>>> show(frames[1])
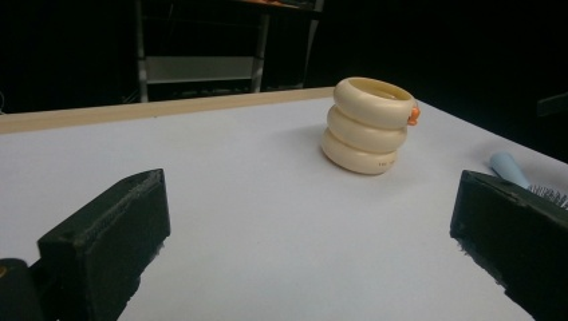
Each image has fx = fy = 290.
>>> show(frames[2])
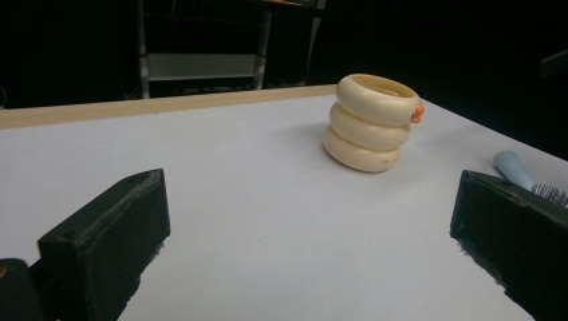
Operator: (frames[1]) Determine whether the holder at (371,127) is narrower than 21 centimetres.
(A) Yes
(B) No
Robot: A
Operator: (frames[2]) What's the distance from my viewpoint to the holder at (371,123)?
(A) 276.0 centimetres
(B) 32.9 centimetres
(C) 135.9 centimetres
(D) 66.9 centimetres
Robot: B
